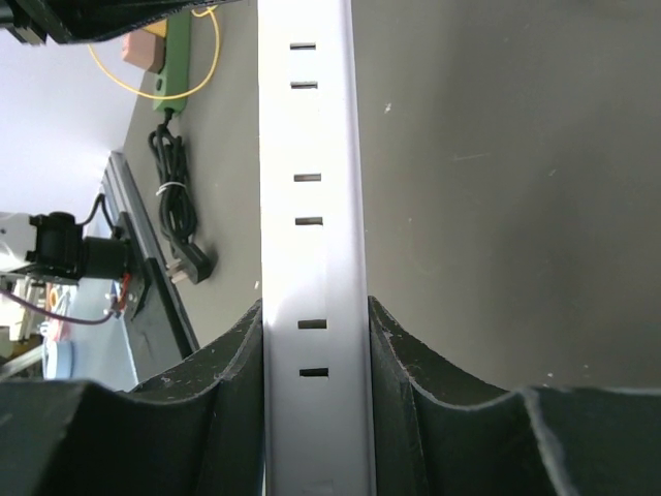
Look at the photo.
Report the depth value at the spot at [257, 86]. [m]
0.394 meters.
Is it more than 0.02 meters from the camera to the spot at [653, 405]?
Yes.
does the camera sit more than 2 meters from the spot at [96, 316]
No.
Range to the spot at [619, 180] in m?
0.164 meters.
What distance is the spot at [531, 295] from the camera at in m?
0.186 meters.
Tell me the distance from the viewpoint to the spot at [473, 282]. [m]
0.207 meters.
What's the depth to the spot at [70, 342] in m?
0.877 meters.
